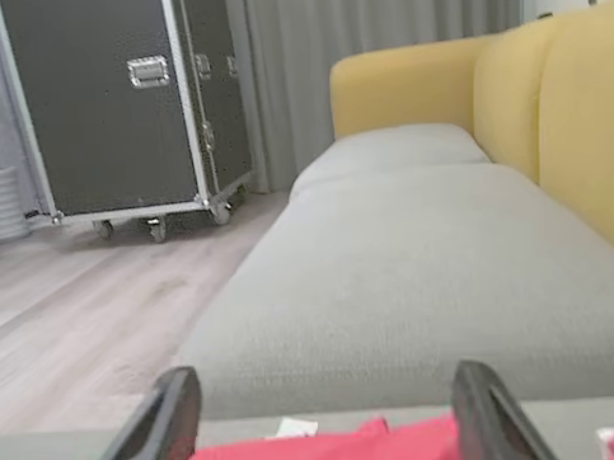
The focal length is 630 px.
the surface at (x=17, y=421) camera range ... 4.2 ft.
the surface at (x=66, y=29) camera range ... 8.5 ft.
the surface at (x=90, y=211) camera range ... 9.1 ft.
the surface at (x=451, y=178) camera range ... 4.3 ft.
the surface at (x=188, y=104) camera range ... 8.6 ft.
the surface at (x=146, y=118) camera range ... 8.7 ft.
